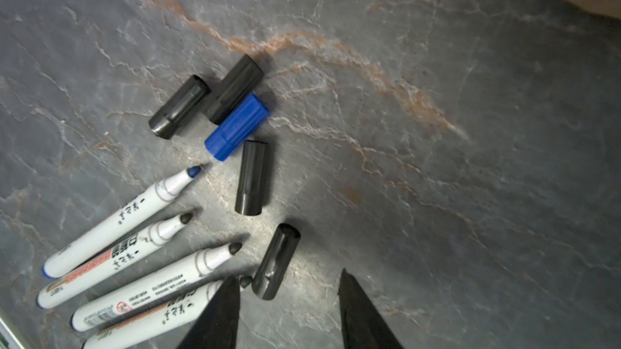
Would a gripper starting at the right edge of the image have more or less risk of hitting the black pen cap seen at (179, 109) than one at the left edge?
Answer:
Less.
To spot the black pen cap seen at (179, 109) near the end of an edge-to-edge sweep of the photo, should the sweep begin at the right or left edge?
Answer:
Right.
